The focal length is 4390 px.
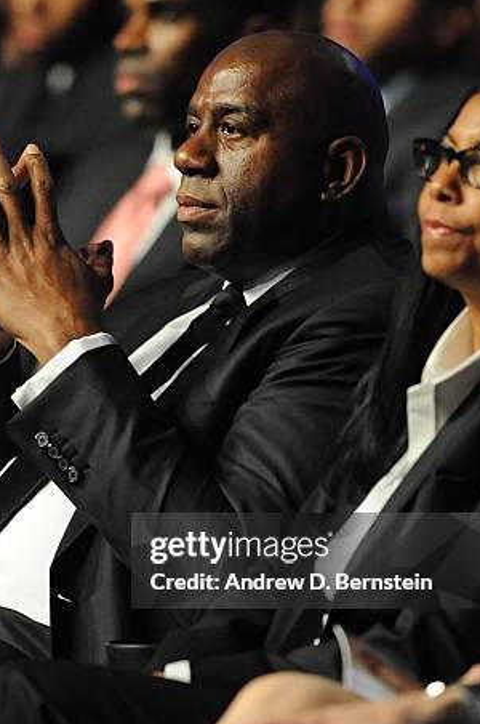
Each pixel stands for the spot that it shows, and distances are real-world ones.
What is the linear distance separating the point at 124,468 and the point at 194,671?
66 cm

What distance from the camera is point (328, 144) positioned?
19.2ft

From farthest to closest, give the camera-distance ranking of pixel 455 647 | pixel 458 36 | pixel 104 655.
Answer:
pixel 458 36 > pixel 104 655 > pixel 455 647

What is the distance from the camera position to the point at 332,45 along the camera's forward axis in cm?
591

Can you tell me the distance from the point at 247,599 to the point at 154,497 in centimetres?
20

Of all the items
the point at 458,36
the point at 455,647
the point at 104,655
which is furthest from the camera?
the point at 458,36

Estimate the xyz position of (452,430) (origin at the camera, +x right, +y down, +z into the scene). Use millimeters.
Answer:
(234, 75, 4845)

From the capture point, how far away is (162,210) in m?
8.82

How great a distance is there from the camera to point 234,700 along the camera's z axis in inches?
178

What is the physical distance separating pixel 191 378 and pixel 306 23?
3.94m

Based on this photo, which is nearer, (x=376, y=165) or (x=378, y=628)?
(x=378, y=628)

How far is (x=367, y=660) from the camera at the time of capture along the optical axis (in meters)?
4.37

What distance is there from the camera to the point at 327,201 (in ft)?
19.2

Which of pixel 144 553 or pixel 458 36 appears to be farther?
pixel 458 36

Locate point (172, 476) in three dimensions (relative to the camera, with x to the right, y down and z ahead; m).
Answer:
(-0.08, 0.14, 5.35)

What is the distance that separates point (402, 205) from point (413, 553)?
12.4 feet

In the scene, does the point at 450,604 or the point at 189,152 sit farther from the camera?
the point at 189,152

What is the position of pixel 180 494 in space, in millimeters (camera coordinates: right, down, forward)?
(-73, 160, 5331)

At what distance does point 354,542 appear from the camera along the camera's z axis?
5027 mm

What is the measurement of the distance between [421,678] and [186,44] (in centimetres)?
433

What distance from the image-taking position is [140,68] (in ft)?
28.4

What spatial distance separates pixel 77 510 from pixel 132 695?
1.11 m

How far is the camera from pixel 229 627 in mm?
5017
